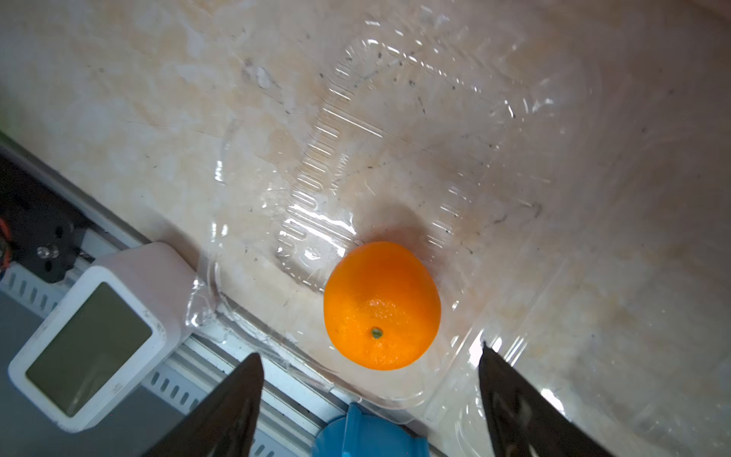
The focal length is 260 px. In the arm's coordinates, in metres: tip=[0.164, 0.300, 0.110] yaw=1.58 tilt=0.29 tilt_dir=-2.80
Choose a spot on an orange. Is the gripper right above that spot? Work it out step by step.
Orange: at (382, 296)
Where the gripper would land: (377, 301)
Gap right in the image ≈ 0.002 m
Gap up in the image ≈ 0.003 m
Image right, in the arm's axes = (cos(yaw), sin(yaw)) = (cos(1.58), sin(1.58)) = (-0.009, 1.000)
Image up, in the arm's axes = (-sin(yaw), cos(yaw)) = (-1.000, -0.009)
Move = gap right · image right + gap up · image up = 0.002 · (-0.009, 1.000) + 0.003 · (-1.000, -0.009) = (-0.003, 0.002) m
New position = tip + move = (0.164, 0.300) + (-0.003, 0.002) = (0.161, 0.302) m
Distance to move = √((-0.003)² + 0.002²) = 0.004 m
Lined up (within 0.02 m)? 0.004 < 0.02, so yes
